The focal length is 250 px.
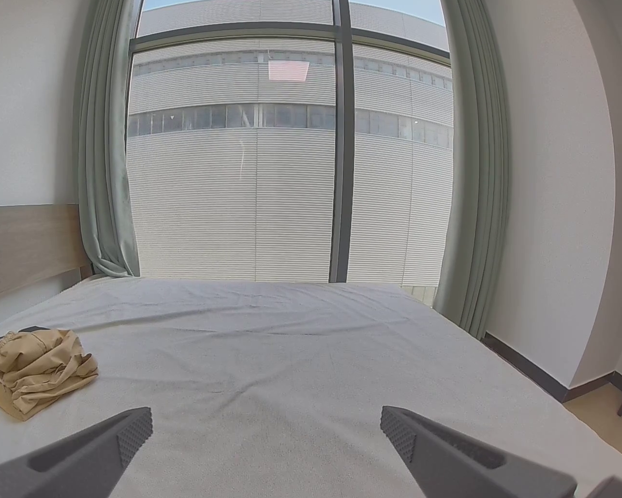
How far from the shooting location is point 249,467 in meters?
0.297

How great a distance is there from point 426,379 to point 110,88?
2.062 m

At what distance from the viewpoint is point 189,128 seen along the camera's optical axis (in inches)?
55.53

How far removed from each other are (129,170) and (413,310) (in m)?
1.834

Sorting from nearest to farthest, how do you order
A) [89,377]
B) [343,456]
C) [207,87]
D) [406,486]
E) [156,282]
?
[406,486] → [343,456] → [89,377] → [156,282] → [207,87]

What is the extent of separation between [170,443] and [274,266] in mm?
1319

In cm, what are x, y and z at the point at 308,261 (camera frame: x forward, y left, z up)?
(164.7, 1.3, -8.0)

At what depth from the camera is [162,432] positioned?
0.328 m

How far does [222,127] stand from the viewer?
1456 mm

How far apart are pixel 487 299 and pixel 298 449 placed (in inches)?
69.29

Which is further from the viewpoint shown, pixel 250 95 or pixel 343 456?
pixel 250 95

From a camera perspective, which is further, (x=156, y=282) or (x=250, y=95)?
(x=250, y=95)

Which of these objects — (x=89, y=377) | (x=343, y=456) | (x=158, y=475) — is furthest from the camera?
(x=89, y=377)

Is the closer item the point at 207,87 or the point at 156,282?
the point at 156,282

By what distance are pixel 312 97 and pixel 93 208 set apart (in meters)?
1.531

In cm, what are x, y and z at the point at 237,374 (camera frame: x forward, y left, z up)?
(54.1, 17.2, -30.2)

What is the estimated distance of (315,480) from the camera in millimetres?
287

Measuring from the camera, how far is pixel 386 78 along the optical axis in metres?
1.515

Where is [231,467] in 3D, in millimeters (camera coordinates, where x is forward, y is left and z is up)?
(290, 113, -342)

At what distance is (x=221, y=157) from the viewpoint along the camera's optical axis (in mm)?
1475

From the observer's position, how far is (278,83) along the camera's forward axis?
1.489 m

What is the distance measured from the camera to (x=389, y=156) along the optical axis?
1.546m

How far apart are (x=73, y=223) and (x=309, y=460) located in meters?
1.685
